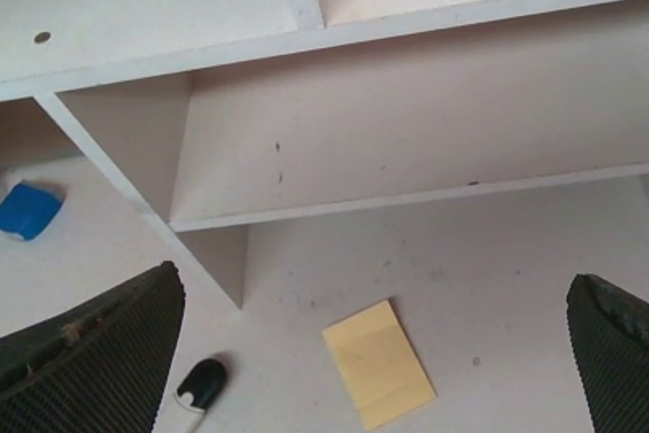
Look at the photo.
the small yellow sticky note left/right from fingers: 0.3 centimeters to the right
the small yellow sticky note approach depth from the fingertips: 10.4 centimeters
